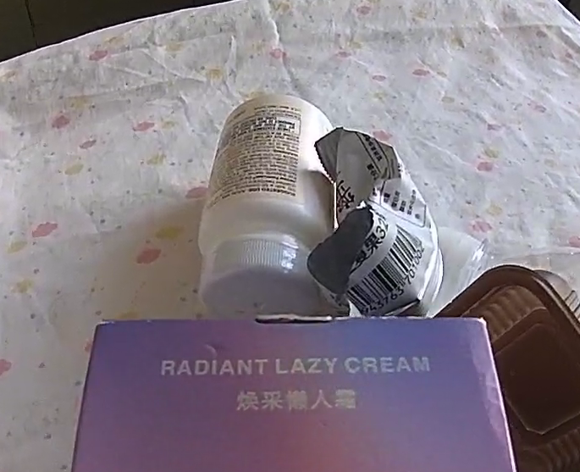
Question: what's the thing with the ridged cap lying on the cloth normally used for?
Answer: It's a bottle, normally used for storing and dispensing small contents such as pills or supplements.

Question: Does the spot at pixel (x=241, y=293) sit beyond the 260 mm mark from the camera?
Answer: no

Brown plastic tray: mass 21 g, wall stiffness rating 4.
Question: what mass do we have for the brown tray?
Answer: The brown tray's mass is given as 21 g.

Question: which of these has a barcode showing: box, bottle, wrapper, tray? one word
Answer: Wrapper

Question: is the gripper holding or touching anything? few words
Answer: No gripper visible, can't tell

